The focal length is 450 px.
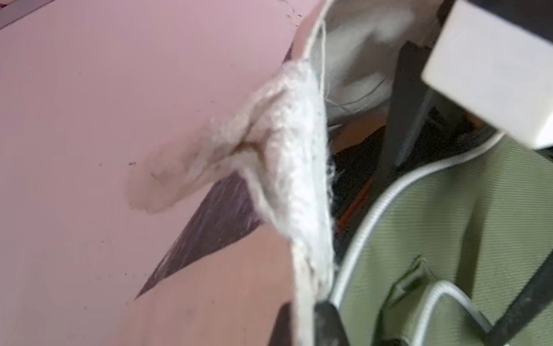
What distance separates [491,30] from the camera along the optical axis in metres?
0.10

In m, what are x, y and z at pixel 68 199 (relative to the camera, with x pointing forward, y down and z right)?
(0.396, 0.017, -0.173)

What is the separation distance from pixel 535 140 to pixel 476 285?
137mm

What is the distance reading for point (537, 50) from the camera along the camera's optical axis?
0.319ft

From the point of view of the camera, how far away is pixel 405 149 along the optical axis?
0.606ft

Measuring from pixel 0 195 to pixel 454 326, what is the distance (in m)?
0.35

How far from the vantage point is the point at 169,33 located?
480mm

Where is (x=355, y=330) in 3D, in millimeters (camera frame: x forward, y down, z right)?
(178, 53, 30)

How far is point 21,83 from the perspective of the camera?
423 mm

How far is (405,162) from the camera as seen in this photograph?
193 millimetres

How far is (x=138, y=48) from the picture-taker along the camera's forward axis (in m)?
0.47

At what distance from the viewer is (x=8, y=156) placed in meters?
0.40

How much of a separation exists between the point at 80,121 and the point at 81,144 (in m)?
0.02

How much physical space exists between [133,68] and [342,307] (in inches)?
14.20

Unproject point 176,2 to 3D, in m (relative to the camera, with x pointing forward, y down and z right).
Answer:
(0.497, -0.185, -0.115)

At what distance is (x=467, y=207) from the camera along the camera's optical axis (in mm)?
224
